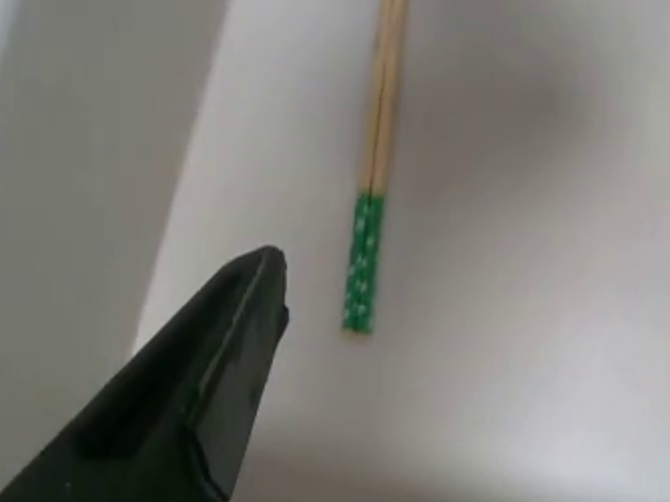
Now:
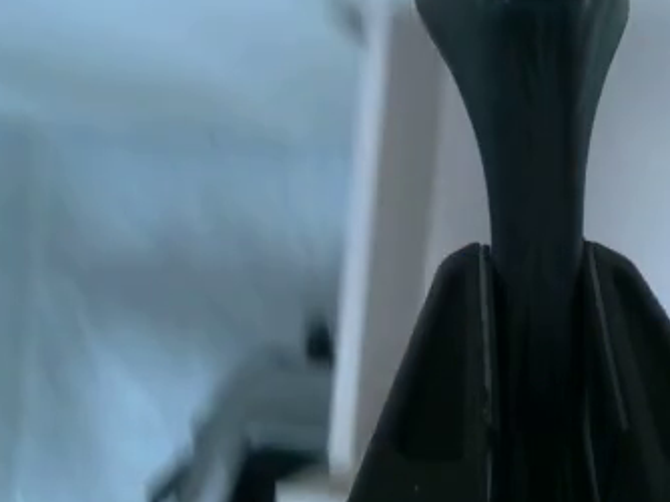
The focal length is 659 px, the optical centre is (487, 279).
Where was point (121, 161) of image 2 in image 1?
out of view
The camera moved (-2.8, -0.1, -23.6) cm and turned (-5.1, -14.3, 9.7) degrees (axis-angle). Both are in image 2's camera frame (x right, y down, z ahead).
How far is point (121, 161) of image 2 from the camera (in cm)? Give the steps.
Match in image 1: out of view, so can't triangulate
Estimated depth: about 107.8 cm
